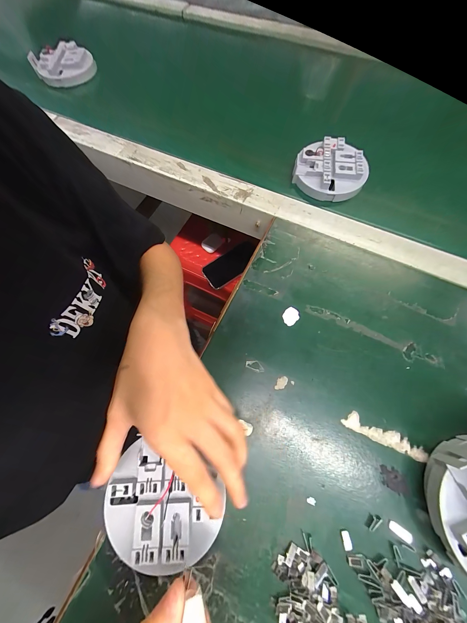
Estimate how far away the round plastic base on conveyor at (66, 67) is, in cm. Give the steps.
Edges: (29, 63), (96, 63)
Actual span: about 12.7 cm
Span in pixels = 96 - 29 = 67 px
Focal length: about 210 px
Depth = focal length * actual span / span in pixels = 210 * 12.7 / 67 = 39.8 cm
